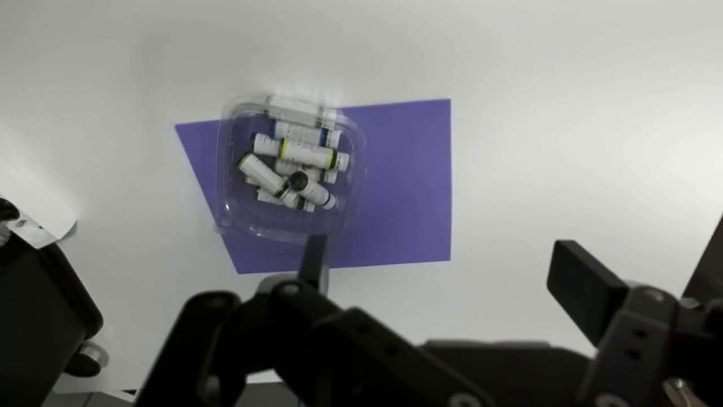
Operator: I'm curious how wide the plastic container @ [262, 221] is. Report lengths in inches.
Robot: It's about 7.2 in across.
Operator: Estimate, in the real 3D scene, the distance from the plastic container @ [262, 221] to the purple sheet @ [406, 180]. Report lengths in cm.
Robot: It's about 21.1 cm.
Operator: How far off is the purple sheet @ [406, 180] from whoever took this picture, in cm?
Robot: About 53.5 cm.
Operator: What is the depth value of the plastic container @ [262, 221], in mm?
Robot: Roughly 581 mm from the viewpoint.
